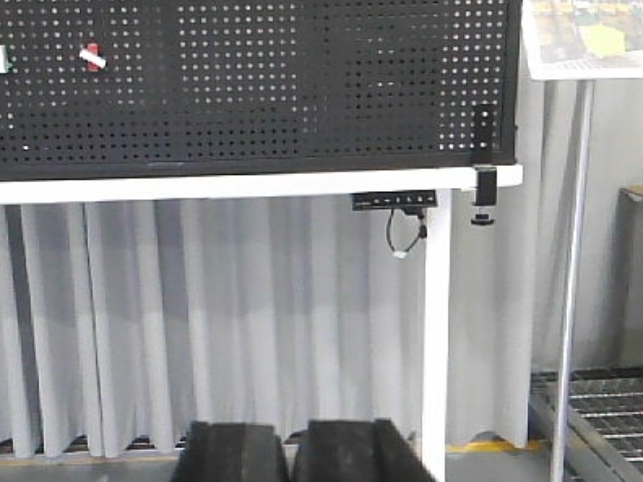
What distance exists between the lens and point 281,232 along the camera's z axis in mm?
1930

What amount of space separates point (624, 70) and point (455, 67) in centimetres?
34.9

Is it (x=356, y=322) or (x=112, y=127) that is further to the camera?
(x=356, y=322)

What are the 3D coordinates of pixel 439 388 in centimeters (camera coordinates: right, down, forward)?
(22.9, 28.9, 157.0)

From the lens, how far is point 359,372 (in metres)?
2.06

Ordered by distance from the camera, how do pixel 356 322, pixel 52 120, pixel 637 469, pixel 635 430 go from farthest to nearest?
pixel 356 322 → pixel 635 430 → pixel 637 469 → pixel 52 120

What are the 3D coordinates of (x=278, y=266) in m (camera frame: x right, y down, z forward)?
(-0.105, 0.063, 1.942)

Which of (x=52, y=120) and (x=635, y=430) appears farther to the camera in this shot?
(x=635, y=430)

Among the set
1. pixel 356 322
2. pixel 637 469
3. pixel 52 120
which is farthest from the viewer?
pixel 356 322

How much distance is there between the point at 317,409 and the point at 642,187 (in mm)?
1003

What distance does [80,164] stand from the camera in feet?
3.87

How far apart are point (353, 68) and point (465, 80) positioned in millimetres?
169

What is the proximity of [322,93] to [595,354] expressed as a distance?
139.9 centimetres

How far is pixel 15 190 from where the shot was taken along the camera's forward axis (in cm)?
116.4

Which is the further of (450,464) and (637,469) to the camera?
(450,464)

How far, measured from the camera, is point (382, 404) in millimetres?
2050

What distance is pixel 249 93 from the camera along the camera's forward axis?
1181 mm

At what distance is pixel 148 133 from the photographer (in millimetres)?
1179

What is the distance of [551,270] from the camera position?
211.7cm

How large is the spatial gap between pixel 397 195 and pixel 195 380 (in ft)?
3.20

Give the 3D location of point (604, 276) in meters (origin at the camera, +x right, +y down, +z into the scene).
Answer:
(0.754, 0.097, 2.186)

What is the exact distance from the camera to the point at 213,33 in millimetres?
1156

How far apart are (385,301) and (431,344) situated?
453mm
